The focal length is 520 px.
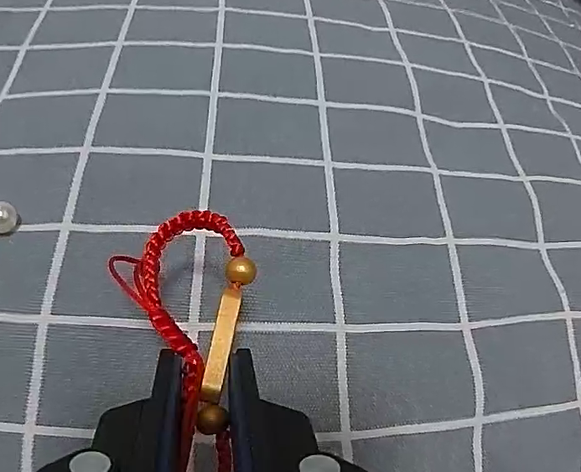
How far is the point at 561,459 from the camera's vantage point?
16.3 centimetres

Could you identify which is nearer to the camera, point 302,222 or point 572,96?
point 302,222

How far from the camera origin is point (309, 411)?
0.158m

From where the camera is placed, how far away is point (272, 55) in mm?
250

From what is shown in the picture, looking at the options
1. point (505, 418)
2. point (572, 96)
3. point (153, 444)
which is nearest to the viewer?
point (153, 444)

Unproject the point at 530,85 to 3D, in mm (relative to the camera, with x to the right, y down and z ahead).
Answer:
(151, -91, 286)

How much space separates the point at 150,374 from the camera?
15.3cm

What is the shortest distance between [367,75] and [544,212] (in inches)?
4.35

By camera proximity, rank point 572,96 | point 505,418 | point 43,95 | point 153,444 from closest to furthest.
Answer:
point 153,444
point 505,418
point 43,95
point 572,96

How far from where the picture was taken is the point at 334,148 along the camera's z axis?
22.1 cm

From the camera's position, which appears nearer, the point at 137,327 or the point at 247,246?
the point at 137,327

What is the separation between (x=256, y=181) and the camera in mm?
203

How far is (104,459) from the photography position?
73mm

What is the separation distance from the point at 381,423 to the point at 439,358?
0.109 feet

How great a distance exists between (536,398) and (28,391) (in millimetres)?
179

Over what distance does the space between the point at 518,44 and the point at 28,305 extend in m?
0.330

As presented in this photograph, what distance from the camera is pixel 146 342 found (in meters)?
0.158

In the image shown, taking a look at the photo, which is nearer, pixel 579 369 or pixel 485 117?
pixel 579 369

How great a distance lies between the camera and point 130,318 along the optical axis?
0.162m

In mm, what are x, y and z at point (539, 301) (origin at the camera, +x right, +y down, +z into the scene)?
(104, 26, 195)

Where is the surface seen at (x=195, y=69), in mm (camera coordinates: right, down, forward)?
(-43, -79, 233)

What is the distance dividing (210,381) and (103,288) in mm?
68

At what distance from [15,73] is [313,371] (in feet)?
0.624
